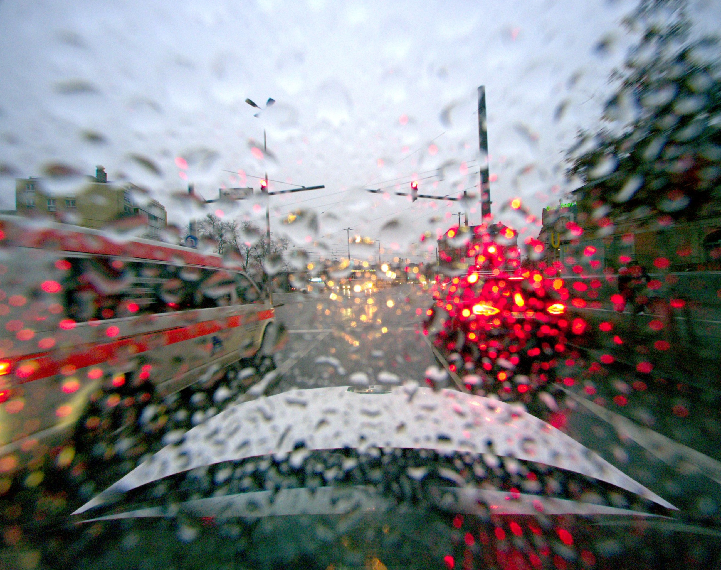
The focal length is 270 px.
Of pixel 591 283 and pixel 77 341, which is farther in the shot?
pixel 591 283

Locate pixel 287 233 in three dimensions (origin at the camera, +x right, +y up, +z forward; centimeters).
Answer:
(-385, 244, 1323)

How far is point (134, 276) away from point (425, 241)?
12.6 meters

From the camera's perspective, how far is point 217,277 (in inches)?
167

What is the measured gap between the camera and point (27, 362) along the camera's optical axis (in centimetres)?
192

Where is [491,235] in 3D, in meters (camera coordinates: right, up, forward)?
(5.98, 2.25, 12.83)

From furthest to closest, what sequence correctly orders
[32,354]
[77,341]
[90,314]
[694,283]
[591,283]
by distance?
[591,283]
[694,283]
[90,314]
[77,341]
[32,354]

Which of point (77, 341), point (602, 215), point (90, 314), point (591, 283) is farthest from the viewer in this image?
point (591, 283)

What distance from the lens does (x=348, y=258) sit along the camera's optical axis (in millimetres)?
60649

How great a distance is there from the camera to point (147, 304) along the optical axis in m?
2.69

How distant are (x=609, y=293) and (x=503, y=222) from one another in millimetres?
7773

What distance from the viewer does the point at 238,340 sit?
4.52 metres

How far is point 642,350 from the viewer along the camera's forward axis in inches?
206

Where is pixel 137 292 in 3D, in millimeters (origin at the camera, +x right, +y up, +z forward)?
(-2248, -87, 2660)

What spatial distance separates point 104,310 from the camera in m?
2.44

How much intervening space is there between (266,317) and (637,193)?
23.1ft

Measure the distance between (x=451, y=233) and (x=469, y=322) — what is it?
9.21m

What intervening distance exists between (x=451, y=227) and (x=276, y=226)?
28.2 ft

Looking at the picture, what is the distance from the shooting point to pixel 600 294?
14915mm

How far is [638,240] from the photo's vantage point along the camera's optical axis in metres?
26.2

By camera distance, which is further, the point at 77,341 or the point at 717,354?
the point at 717,354

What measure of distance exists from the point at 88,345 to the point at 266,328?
3.24 meters

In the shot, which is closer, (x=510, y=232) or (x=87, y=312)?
(x=87, y=312)
